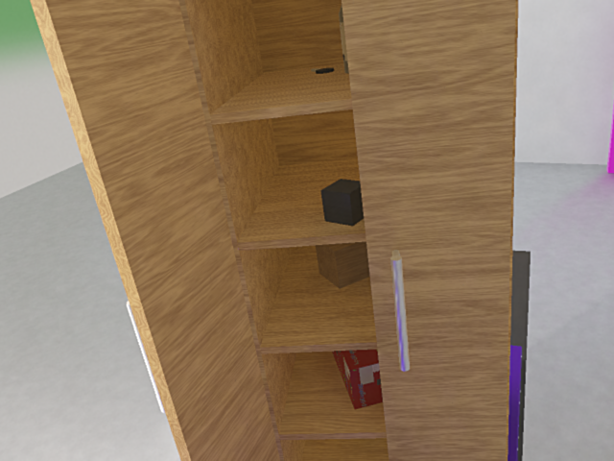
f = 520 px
Which lies at the greater depth: the block located at (343, 262) or the point at (157, 198)? Tell me briefly.

Looks like the block located at (343, 262).

Which lies at the greater depth: the point at (568, 434) or the point at (503, 311)? Answer in a sentence.

The point at (568, 434) lies farther out.

What's the straight distance from the block located at (343, 262) over to the point at (362, 444)? (in cm) Roughly is fine. Tell me briefly.

About 32 cm.

How far is the point at (289, 291) from me, looking through this camera? (in cm) Roughly is fine. Tell me briefly.

Around 74 cm.

